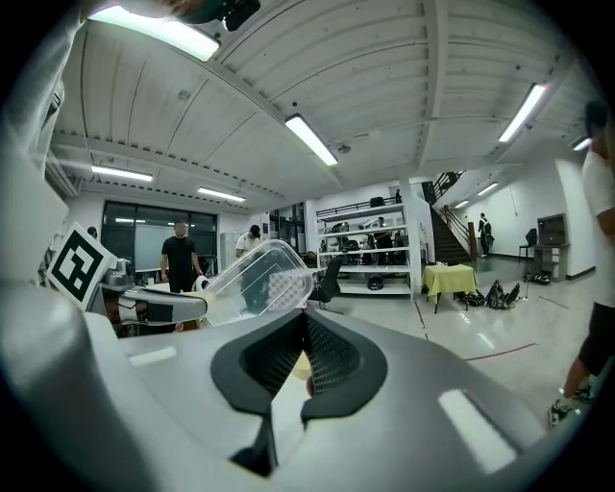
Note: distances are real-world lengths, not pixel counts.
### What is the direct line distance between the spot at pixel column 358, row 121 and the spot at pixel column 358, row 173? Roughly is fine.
The distance is about 175 cm.

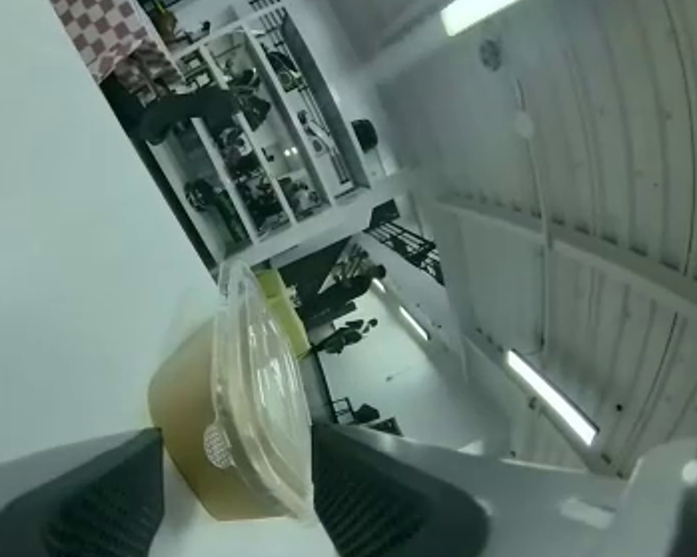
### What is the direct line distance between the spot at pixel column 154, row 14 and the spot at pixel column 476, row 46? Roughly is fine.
The distance is about 688 cm.

